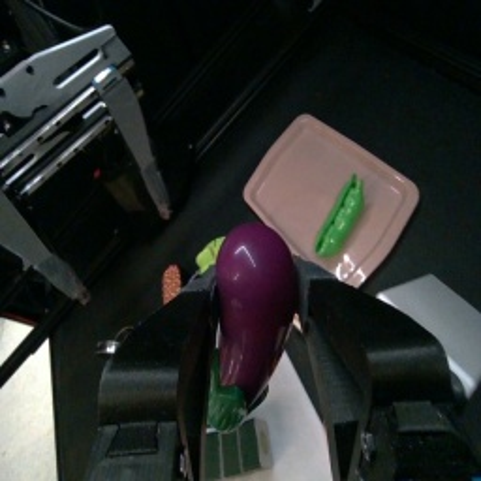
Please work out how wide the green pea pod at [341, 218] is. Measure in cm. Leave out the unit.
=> 2.8
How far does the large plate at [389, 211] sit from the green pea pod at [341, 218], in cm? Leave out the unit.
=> 5.9
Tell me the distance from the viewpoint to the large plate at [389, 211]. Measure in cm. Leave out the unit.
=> 36.1
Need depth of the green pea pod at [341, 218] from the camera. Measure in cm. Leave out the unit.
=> 36.7
